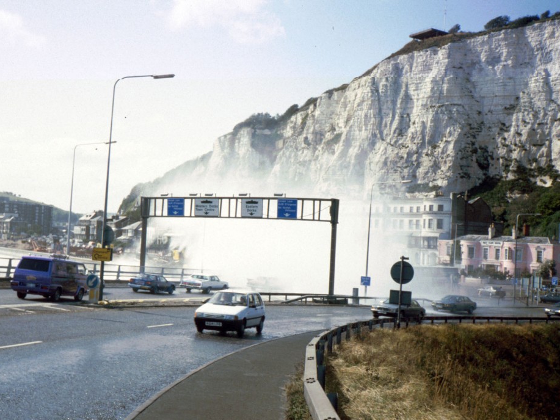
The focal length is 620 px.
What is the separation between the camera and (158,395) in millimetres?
9101

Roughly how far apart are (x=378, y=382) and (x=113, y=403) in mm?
5468

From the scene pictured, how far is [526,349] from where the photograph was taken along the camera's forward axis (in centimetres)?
3193

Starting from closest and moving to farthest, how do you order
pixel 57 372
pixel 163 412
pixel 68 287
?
pixel 163 412
pixel 57 372
pixel 68 287

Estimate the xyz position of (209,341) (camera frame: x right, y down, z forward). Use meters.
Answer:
(-2.00, 3.76, 17.65)

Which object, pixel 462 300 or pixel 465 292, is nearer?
pixel 462 300

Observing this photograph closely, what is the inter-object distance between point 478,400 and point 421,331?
7.97m

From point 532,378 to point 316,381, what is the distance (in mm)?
25532

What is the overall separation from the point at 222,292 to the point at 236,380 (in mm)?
9686

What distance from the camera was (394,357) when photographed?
16451 millimetres

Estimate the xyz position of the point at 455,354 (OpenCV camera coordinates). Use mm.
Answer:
(7158, 5901, 25365)

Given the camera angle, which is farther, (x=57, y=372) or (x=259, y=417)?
(x=57, y=372)

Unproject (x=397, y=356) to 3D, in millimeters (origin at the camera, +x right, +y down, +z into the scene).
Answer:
(3211, 4003, 16906)

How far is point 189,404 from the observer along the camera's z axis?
8715 millimetres

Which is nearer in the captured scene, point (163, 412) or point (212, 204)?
point (163, 412)

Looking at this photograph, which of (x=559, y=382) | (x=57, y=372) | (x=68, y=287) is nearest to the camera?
(x=57, y=372)

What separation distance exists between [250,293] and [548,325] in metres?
23.5

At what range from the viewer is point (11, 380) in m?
9.66

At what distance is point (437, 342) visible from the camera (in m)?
25.2

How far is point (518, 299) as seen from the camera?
63.4 m

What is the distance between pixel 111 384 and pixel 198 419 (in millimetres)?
2777

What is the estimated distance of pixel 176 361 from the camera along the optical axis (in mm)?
13362

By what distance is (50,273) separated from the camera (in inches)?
994
